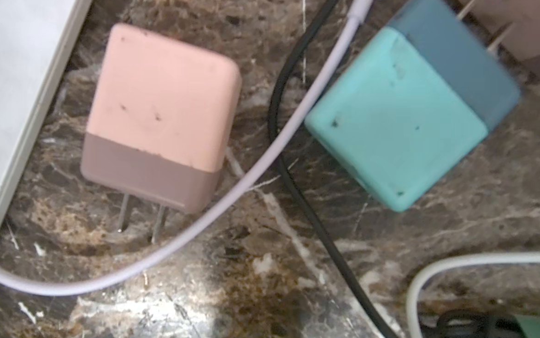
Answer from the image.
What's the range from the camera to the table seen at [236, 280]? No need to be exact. 0.12 m
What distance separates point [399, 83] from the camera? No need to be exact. 0.09 m
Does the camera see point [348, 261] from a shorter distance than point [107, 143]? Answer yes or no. no
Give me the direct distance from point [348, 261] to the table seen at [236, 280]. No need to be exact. 0.05 m
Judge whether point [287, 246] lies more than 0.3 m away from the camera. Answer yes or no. no
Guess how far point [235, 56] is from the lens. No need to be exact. 0.12 m
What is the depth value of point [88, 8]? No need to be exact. 0.11 m
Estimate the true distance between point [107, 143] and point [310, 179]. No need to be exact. 0.07 m
